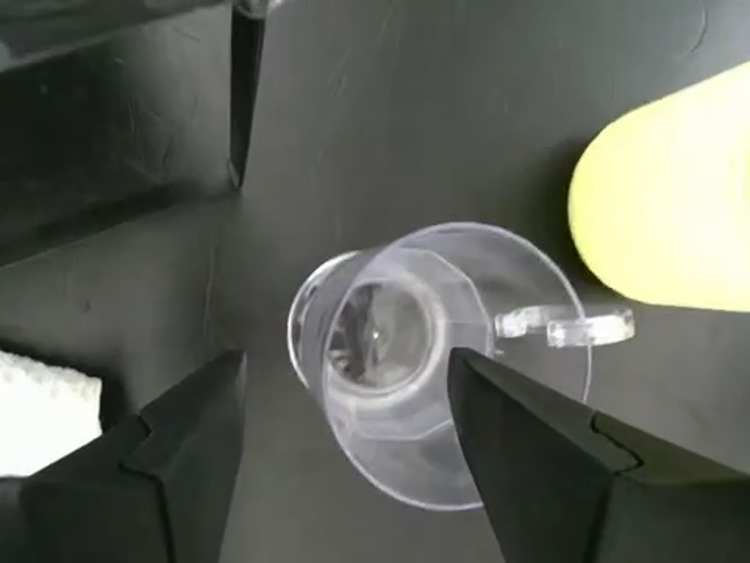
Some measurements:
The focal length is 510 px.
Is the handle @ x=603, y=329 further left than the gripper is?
nope
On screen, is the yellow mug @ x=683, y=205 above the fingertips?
yep
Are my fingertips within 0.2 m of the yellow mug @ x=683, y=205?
yep
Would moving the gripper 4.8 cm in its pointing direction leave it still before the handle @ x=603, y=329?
nope
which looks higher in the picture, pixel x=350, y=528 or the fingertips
the fingertips
